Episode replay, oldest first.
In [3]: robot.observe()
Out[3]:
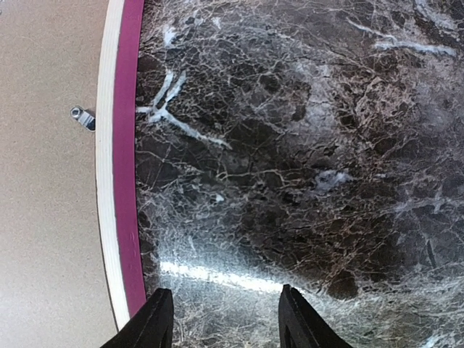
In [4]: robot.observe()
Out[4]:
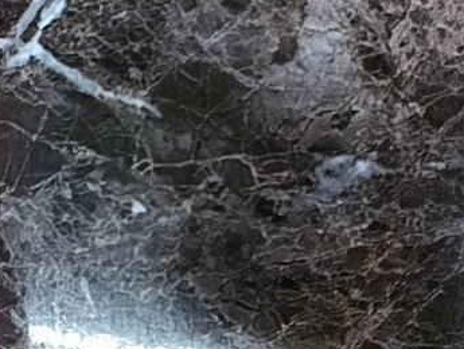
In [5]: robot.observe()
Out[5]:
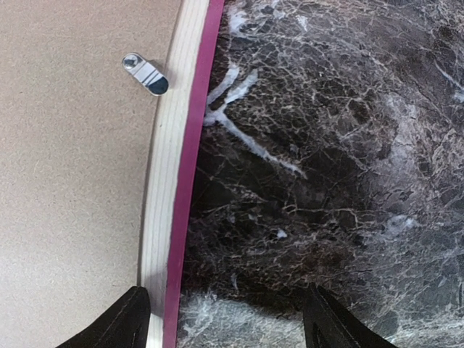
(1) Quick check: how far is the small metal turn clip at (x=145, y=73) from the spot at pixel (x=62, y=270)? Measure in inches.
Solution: 3.7
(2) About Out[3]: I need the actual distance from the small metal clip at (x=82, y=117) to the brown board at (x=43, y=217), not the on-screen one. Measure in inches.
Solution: 2.8
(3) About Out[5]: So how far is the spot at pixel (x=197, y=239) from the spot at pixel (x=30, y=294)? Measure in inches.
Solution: 3.8
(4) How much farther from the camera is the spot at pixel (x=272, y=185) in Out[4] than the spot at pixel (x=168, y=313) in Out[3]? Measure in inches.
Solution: 1.0
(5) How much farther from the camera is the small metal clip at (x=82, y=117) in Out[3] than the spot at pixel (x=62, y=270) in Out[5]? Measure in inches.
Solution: 1.5
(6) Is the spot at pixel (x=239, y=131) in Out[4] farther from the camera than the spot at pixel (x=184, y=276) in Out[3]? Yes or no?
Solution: no
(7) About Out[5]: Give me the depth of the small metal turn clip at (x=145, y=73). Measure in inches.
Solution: 3.3
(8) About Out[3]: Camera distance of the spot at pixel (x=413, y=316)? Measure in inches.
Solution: 3.6
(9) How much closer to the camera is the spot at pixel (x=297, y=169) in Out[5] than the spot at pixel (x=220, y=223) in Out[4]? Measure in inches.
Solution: 0.8
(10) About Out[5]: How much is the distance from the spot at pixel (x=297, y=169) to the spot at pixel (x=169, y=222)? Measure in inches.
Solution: 2.2
